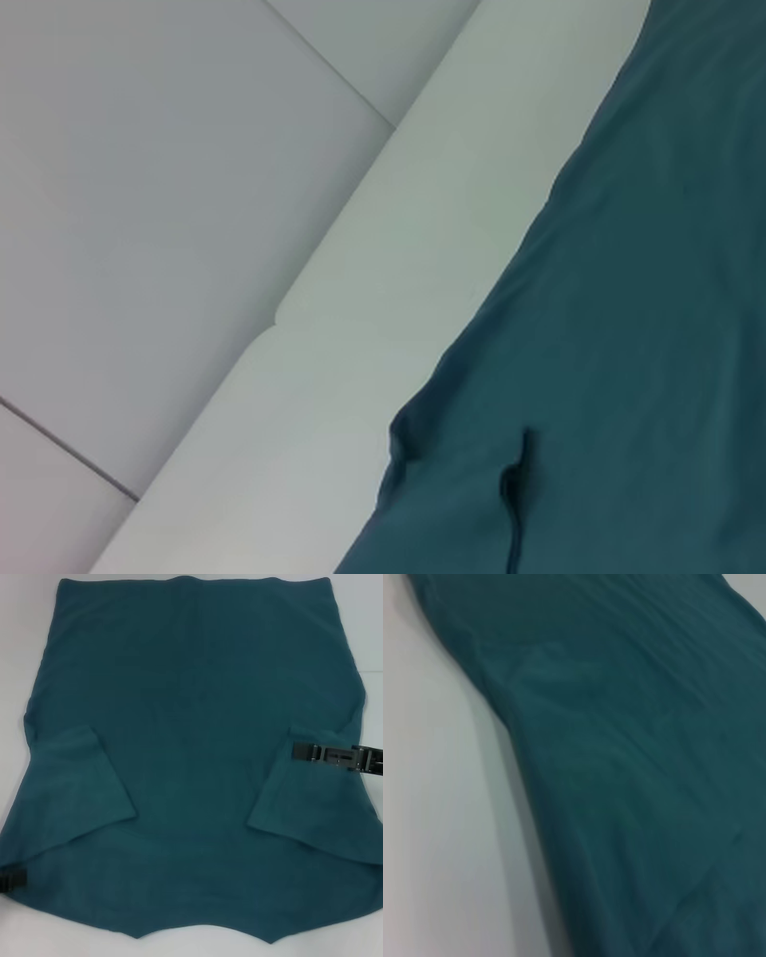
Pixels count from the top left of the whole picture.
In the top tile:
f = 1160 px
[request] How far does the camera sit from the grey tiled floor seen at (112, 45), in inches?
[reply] 35.6
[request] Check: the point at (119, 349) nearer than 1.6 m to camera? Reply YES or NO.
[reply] YES
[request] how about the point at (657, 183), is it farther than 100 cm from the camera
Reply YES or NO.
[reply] NO
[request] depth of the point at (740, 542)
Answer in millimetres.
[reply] 380
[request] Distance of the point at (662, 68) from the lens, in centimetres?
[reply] 66.7
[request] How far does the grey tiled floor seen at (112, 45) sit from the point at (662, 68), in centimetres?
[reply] 44.3
